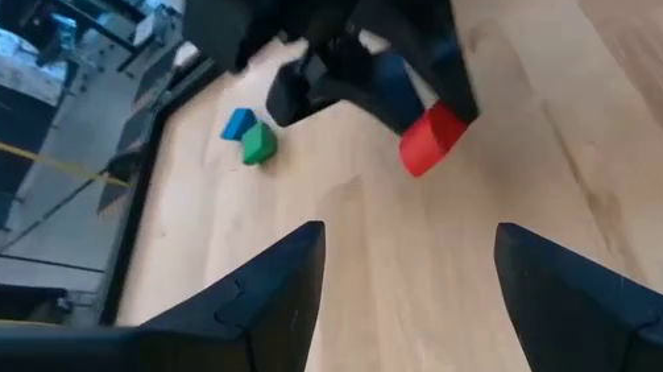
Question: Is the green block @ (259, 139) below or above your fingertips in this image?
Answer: above

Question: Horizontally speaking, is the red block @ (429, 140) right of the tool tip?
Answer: yes

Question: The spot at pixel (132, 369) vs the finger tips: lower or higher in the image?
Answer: lower

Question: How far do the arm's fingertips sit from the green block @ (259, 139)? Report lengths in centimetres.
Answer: 34 centimeters

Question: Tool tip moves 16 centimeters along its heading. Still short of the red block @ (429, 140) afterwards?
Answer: no

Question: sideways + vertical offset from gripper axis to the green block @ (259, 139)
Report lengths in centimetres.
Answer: left: 13 centimeters, then down: 6 centimeters

